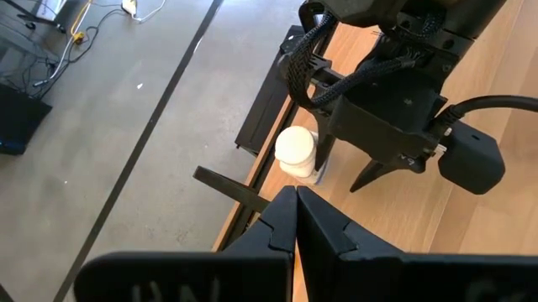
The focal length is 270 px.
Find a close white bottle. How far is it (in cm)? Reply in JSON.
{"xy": [296, 143], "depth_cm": 25.3}
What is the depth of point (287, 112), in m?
0.39
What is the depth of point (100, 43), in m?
2.09
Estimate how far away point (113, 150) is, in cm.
169.3
